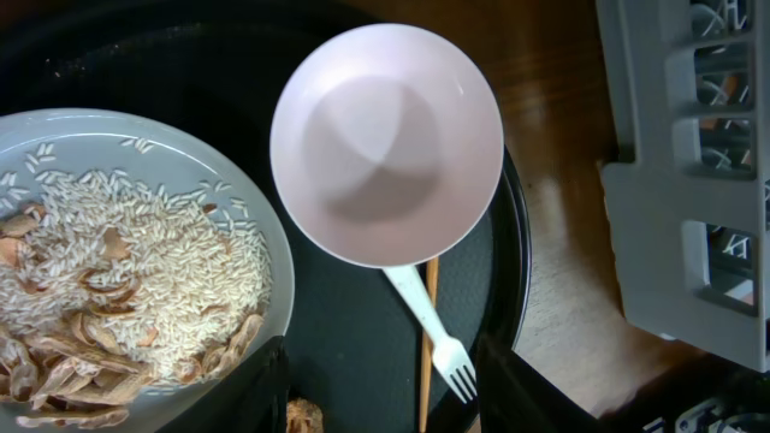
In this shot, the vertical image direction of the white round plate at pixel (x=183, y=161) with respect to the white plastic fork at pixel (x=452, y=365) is up.
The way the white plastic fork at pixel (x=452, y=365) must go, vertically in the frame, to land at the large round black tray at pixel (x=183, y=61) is up.
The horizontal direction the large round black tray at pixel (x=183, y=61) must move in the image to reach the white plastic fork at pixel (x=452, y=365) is right.
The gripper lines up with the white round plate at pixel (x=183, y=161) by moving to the left.
